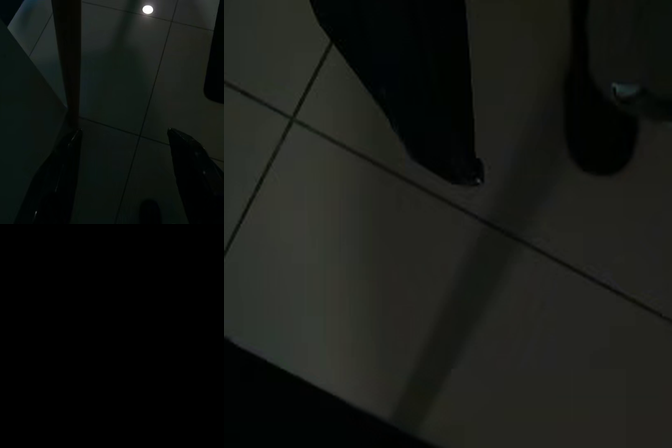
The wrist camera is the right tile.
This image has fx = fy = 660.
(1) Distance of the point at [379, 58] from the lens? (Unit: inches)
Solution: approximately 3.3 inches
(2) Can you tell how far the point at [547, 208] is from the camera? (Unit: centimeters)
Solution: approximately 65.8 centimeters
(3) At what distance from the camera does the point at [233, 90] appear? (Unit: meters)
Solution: approximately 0.711 meters
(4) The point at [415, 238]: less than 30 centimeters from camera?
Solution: no
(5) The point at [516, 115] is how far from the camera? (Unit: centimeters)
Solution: approximately 65.5 centimeters
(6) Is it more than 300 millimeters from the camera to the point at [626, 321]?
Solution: yes
